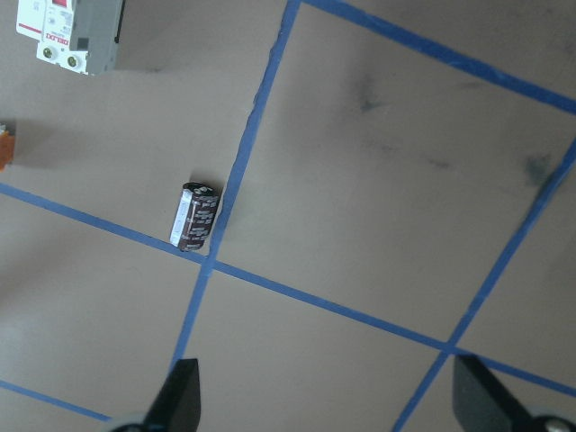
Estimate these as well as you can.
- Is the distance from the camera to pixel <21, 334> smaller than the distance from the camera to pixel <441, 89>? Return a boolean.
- False
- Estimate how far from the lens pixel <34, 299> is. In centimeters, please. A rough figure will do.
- Its depth is about 42 centimetres.
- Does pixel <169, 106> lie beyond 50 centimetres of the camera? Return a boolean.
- False
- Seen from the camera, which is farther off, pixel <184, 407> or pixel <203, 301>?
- Pixel <203, 301> is the more distant one.
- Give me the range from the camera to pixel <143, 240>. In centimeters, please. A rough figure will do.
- That's 38 centimetres.
